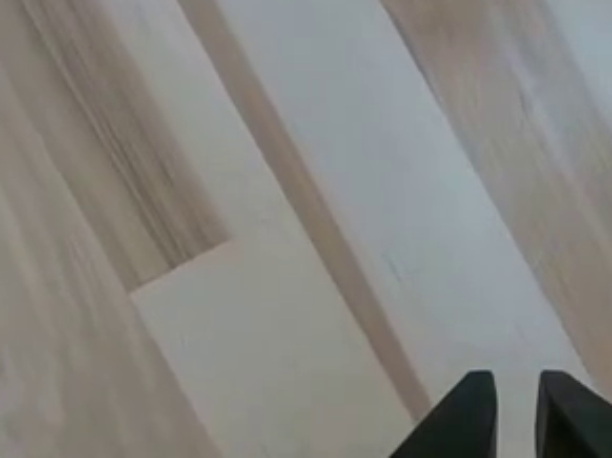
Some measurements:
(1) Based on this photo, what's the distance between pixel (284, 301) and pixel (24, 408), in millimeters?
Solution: ~64mm
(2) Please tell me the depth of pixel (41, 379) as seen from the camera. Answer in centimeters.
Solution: ~17.2cm
